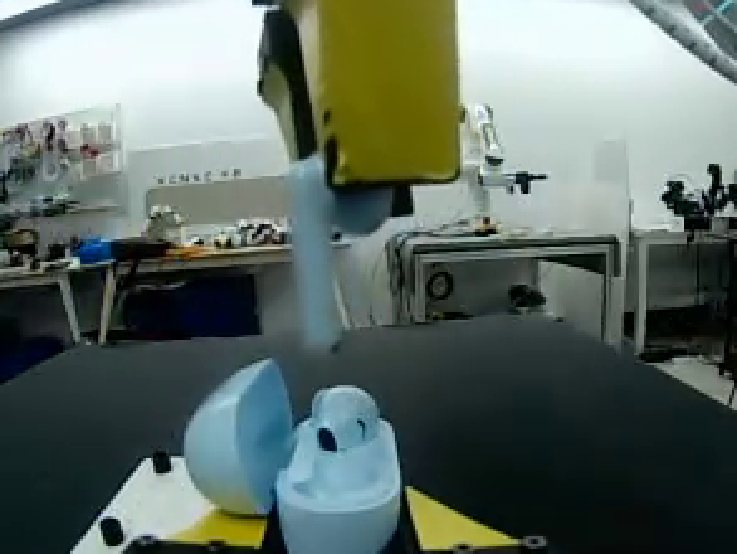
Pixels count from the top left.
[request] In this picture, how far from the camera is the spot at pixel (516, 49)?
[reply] 301cm from the camera.
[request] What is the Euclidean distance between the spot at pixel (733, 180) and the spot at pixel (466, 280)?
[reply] 217cm
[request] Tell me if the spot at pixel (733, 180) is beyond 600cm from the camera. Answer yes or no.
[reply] No
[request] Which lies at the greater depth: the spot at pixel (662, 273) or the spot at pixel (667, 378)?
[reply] The spot at pixel (662, 273) lies farther out.
